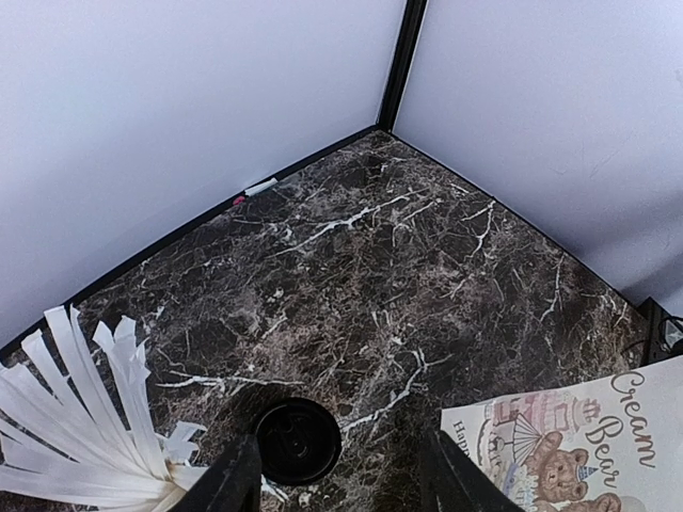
Which is nearer in depth, the spot at (168, 366) or the spot at (515, 84)? Use a full sentence.
Between the spot at (168, 366) and the spot at (515, 84), the one more in the foreground is the spot at (168, 366).
Which is nearer in depth, the spot at (251, 173) or the spot at (58, 197)? Use a full sentence.
Between the spot at (251, 173) and the spot at (58, 197), the one more in the foreground is the spot at (58, 197).
Which is nearer in depth, the spot at (521, 368) or the spot at (543, 300)? Use a full sentence.
Between the spot at (521, 368) and the spot at (543, 300), the one more in the foreground is the spot at (521, 368).
Estimate the camera's range to the spot at (252, 409). Tell me briefly.
The depth of the spot at (252, 409) is 37.3cm.
I'm wondering how far the spot at (251, 173) is from the spot at (543, 300). Use a full sentence.
Between the spot at (543, 300) and the spot at (251, 173), the distance is 53.2cm.
Say how far the spot at (521, 368) is from the spot at (515, 84). Use a full sentence.
Taking depth into account, the spot at (521, 368) and the spot at (515, 84) are 50.6cm apart.
how far is it the spot at (58, 197) to the spot at (252, 409)
Use a full sentence.
A string stretched from the spot at (58, 197) to the spot at (252, 409) would measure 33.2cm.
